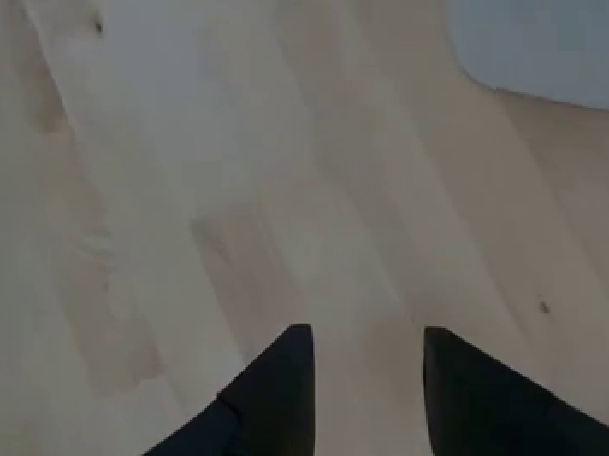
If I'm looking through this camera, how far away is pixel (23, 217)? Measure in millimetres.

335 millimetres, roughly.

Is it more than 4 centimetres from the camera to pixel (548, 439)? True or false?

true

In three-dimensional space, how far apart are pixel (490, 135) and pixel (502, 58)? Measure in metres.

My estimate is 0.040 metres.

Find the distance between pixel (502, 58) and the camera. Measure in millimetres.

I'd say 285 millimetres.

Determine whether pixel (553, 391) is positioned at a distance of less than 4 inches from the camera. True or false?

false

